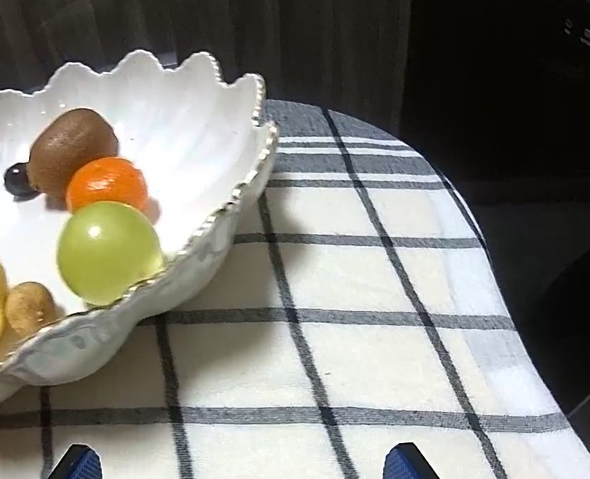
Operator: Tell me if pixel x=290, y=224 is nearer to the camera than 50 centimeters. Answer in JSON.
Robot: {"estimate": true}
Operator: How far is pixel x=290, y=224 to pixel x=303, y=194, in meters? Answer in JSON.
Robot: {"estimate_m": 0.029}
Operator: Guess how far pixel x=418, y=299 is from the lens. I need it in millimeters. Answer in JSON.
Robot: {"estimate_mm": 205}
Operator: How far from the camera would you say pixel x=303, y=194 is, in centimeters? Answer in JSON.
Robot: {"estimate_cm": 26.6}
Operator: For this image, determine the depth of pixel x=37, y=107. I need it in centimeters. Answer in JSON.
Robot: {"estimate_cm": 28.8}
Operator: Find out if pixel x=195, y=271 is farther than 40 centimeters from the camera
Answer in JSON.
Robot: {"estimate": false}
